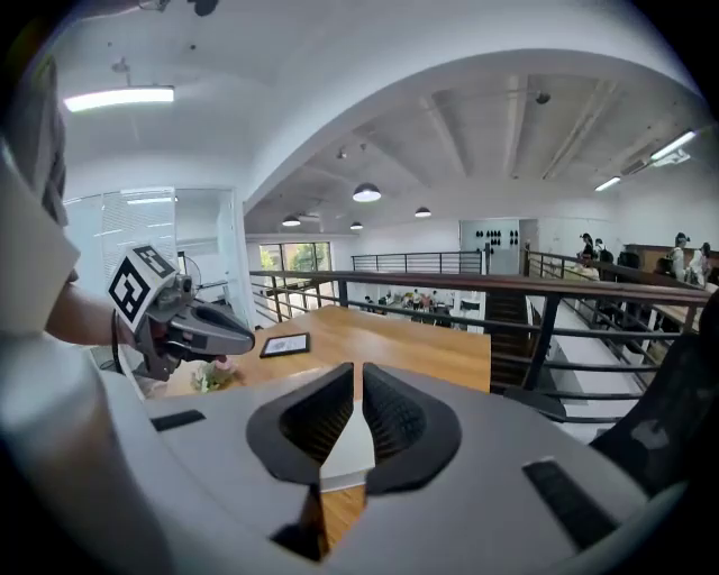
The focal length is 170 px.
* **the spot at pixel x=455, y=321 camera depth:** 0.83 m
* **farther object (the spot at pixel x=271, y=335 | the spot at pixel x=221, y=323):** The spot at pixel x=271, y=335
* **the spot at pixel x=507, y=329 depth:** 0.65 m
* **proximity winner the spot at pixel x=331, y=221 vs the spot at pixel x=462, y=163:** The spot at pixel x=462, y=163
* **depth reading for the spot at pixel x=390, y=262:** 7.03 m
